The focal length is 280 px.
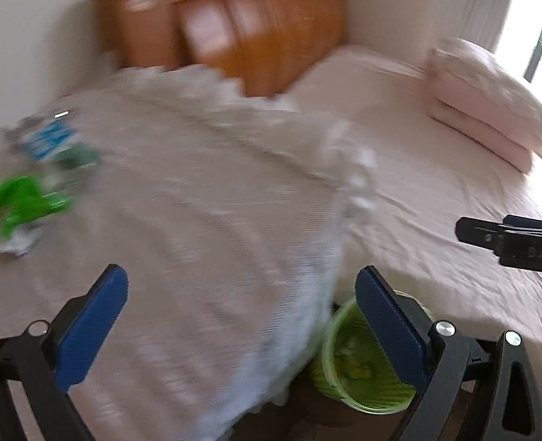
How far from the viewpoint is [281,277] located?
0.810 feet

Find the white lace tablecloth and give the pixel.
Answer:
(177, 238)

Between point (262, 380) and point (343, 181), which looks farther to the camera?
point (262, 380)

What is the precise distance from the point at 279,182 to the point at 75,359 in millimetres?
266

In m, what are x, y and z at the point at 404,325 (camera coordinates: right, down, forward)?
(0.044, 0.035, 0.081)

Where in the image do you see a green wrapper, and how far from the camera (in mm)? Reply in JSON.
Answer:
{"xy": [17, 203], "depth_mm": 191}

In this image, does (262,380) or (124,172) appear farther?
(262,380)

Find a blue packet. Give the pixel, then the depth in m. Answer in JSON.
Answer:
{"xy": [47, 138], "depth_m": 0.274}

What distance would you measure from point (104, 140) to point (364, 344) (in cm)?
77.7

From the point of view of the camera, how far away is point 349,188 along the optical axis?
0.313 meters

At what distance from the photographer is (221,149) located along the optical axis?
13.04 inches

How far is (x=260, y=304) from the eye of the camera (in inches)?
9.09

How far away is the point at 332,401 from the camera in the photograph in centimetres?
62.6

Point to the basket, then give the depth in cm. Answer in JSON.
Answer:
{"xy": [355, 376], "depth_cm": 66.4}

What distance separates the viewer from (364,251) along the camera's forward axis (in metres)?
0.645

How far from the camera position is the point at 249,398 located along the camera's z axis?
386 mm

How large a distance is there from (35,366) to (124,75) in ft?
1.808

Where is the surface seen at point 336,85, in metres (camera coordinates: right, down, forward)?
(0.294, -0.565, 1.084)

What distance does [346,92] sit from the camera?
1060 millimetres

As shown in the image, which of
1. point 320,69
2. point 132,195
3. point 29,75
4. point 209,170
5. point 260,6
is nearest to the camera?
point 132,195

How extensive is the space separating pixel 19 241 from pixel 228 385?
0.864 ft
